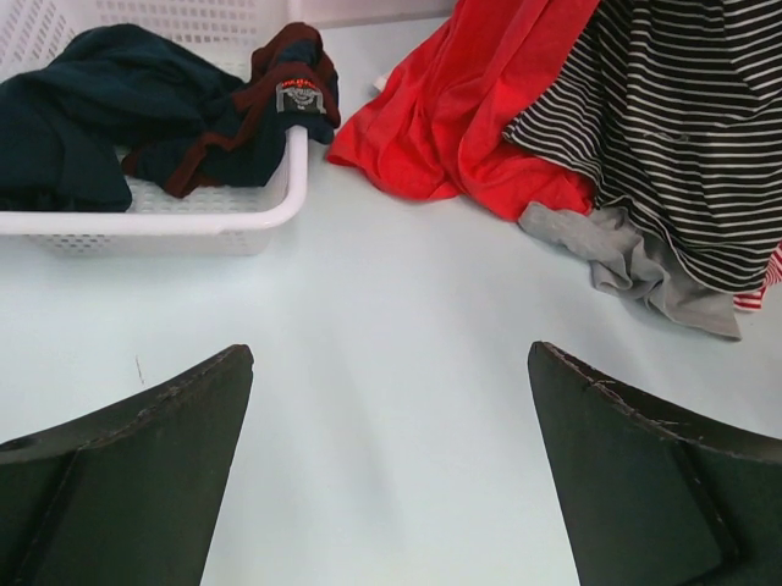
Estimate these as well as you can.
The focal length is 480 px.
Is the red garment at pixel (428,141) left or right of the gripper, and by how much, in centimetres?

right: 4.0 cm

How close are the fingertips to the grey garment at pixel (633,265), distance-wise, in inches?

~16.4 in

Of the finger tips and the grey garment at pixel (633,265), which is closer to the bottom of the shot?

the finger tips

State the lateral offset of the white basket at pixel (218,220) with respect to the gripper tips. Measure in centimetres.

left: 12.3 cm

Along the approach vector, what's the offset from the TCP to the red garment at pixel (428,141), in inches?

~15.1 in

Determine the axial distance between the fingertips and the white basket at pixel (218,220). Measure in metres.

~0.176 m

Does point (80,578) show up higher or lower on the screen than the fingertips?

lower

